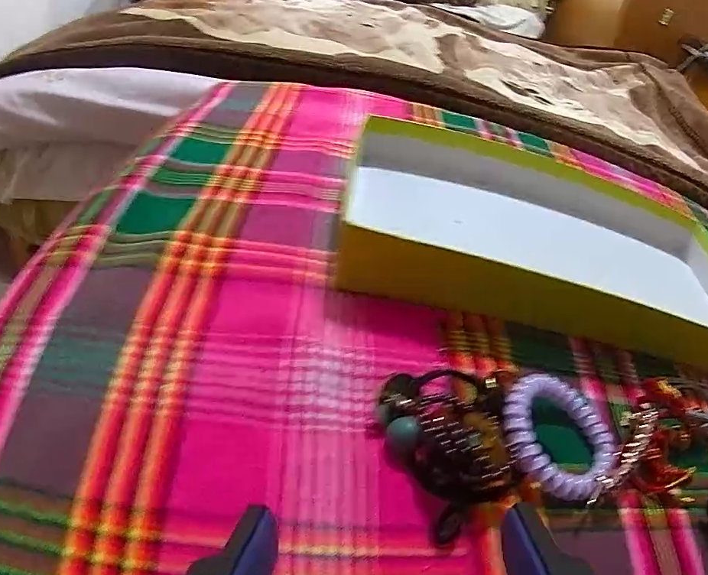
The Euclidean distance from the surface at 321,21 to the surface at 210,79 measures 57 centimeters.
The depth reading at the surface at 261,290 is 20 centimeters.
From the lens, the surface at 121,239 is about 21 centimeters away.
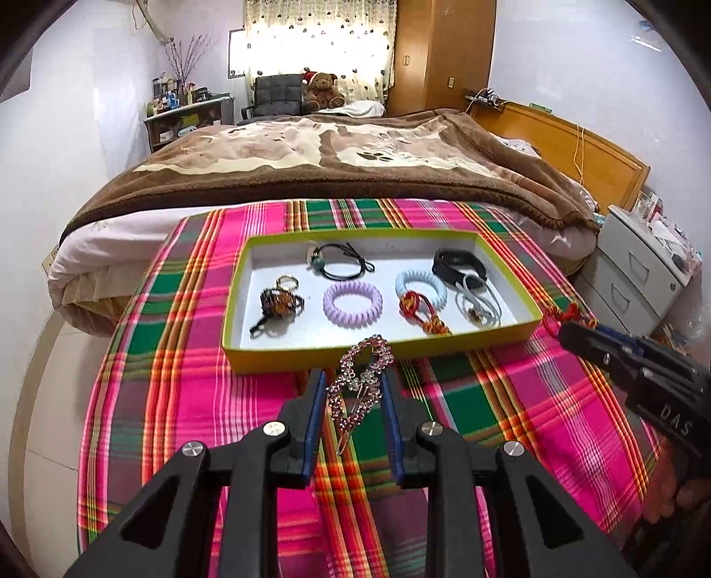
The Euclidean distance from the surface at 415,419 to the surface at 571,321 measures 12 centimeters.
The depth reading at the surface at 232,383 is 19 centimeters.
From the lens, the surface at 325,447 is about 16 centimeters away.
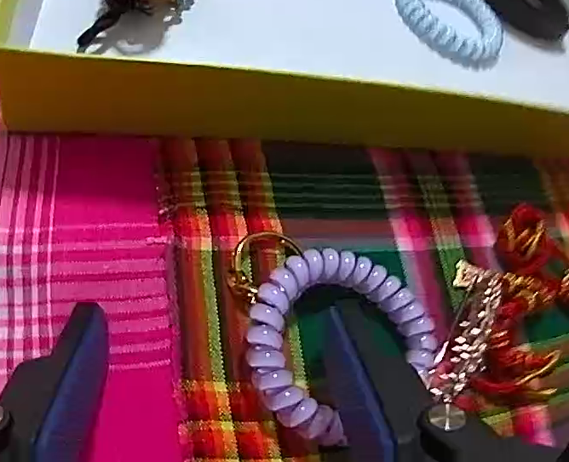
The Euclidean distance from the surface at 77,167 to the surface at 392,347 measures 10 centimeters.
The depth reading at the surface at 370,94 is 14 centimeters.
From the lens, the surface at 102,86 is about 13 centimeters away.
